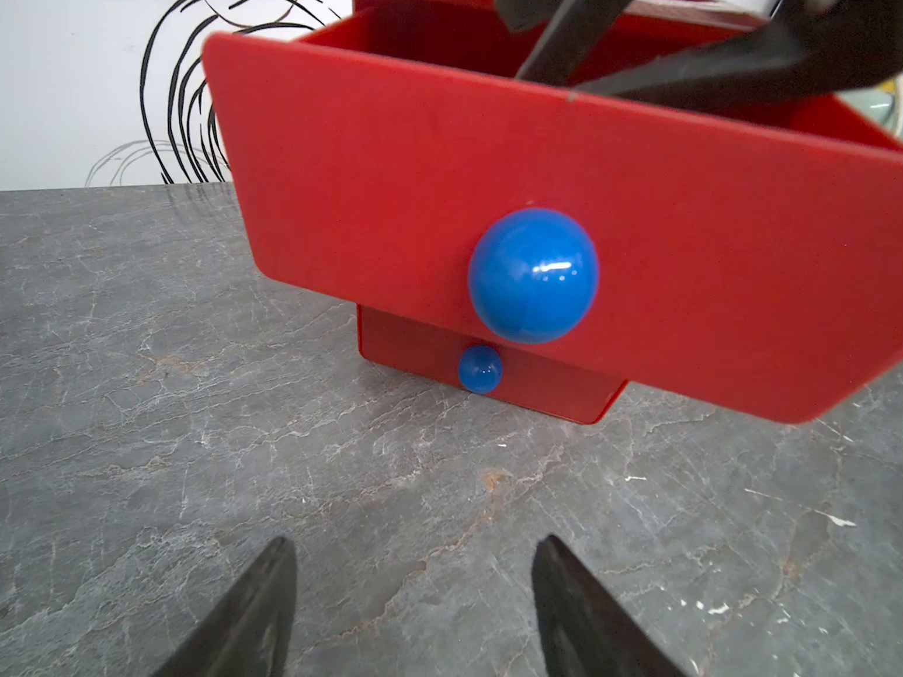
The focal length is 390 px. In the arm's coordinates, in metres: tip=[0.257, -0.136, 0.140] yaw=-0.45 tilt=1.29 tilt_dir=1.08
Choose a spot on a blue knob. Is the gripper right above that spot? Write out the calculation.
Blue knob: pixel (534, 275)
Spot straight below the gripper: (376, 664)
Error right in the image ≈ 0.021 m
Error up in the image ≈ 0.035 m
Image right, in the arm's axes = (cos(yaw), sin(yaw)) = (cos(-0.45), sin(-0.45)) = (0.900, -0.435)
Image up, in the arm's axes = (-sin(yaw), cos(yaw)) = (0.435, 0.900)
Move = error right × image right + error up × image up = 0.021 × (0.900, -0.435) + 0.035 × (0.435, 0.900) = (0.034, 0.022) m
Goal = tip + move = (0.257, -0.136) + (0.034, 0.022) = (0.291, -0.114) m
Distance to move = √(0.034² + 0.022²) = 0.040 m
Lined up (within 0.02 m)? 0.040 ≥ 0.02, so no
